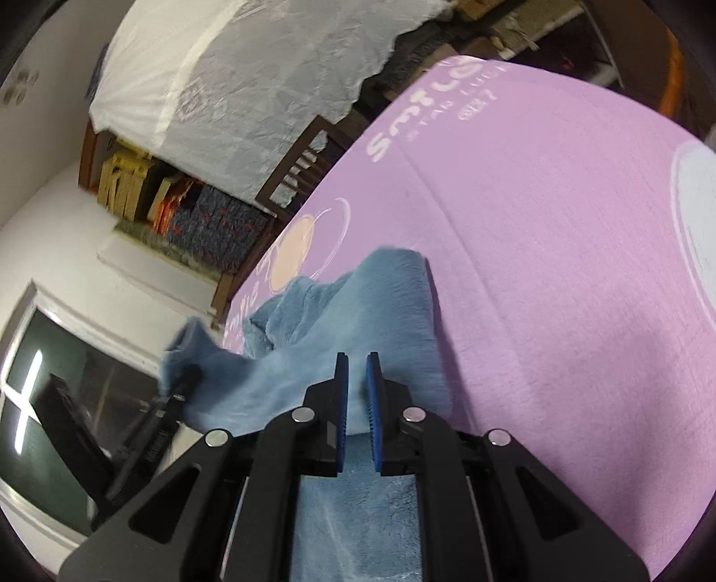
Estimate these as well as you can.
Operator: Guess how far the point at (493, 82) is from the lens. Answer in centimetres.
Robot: approx. 23.7 centimetres
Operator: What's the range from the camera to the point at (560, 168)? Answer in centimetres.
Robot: approx. 14.2 centimetres
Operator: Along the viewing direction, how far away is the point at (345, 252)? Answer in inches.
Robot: approx. 13.4 inches
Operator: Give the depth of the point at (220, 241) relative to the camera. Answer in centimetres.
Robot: approx. 145.1 centimetres
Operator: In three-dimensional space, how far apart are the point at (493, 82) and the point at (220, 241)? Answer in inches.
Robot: approx. 60.7 inches
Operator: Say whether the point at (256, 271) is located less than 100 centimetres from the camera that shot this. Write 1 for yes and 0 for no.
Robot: 1
